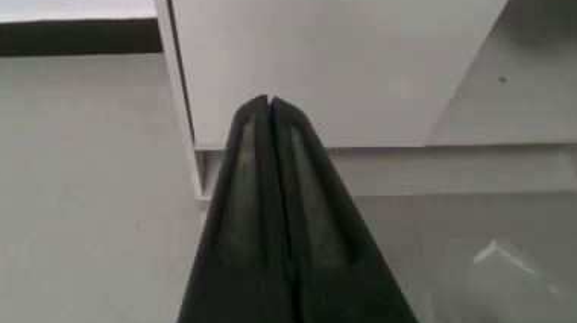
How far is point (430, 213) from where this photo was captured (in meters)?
0.705

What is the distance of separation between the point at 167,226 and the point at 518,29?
52.1cm

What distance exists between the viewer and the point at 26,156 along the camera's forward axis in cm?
69.0

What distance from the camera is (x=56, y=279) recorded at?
61.4 centimetres

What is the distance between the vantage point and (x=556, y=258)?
691 millimetres

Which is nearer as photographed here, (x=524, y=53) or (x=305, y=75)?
(x=305, y=75)

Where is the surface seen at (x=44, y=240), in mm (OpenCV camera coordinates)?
(-328, 106, 637)

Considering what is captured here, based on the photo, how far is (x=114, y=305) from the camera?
608 mm

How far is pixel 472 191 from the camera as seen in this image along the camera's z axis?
2.325 feet

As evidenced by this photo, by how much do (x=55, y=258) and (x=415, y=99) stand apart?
48.5cm

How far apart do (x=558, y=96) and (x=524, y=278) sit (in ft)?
0.759

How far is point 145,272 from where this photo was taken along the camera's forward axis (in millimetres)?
631

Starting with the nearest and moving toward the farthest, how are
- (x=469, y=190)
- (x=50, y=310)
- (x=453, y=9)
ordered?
(x=453, y=9) < (x=50, y=310) < (x=469, y=190)

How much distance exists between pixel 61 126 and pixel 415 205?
0.527m

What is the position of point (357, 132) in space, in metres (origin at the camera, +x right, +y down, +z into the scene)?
(0.071, -0.032, 0.548)

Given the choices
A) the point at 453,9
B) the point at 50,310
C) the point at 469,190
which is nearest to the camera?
the point at 453,9

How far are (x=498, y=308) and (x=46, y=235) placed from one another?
586 millimetres

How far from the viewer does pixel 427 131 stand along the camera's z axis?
1.818ft

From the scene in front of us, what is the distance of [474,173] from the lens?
28.12 inches

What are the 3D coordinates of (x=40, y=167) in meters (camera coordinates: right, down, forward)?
(-0.362, 0.009, 0.685)

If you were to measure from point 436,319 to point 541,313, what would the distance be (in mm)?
129

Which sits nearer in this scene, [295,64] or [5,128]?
[295,64]

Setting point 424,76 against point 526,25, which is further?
point 526,25
